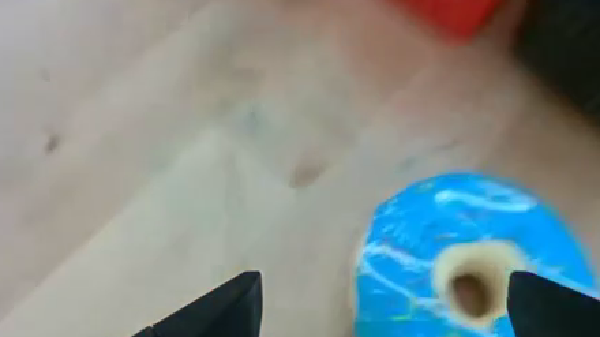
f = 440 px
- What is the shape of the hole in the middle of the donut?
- The hole is round.
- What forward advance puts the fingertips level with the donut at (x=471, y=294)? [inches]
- 1.3 in
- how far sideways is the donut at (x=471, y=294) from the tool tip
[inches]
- 1.3 in to the right
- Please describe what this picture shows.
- The picture shows a blurry, close view of a pale wooden surface with a blue-topped toy donut on it, red and black objects partly visible at the upper right, and dark gripper fingers at the bottom edge.
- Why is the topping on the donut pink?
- The topping on the donut is not pink; it is blue.
